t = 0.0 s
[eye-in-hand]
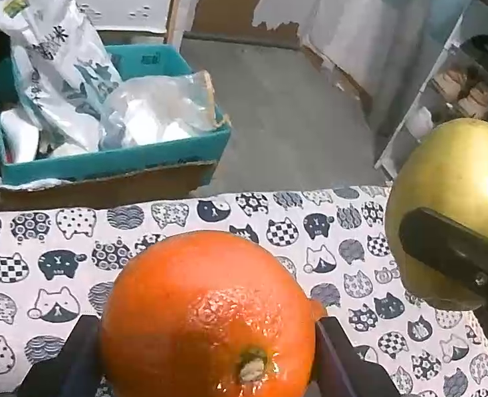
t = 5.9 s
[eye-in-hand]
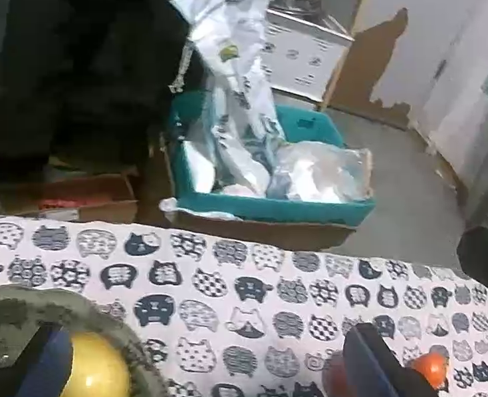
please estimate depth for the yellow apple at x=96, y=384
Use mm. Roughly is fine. 272 millimeters.
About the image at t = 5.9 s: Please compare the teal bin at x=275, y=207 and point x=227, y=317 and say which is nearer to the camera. Point x=227, y=317.
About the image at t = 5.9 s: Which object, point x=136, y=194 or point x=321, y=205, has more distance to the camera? Point x=136, y=194.
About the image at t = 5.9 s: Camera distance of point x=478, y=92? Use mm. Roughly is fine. 1656 millimeters.
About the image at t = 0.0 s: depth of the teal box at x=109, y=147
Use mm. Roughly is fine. 564 millimeters.
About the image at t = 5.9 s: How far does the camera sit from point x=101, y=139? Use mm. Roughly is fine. 715 millimeters.
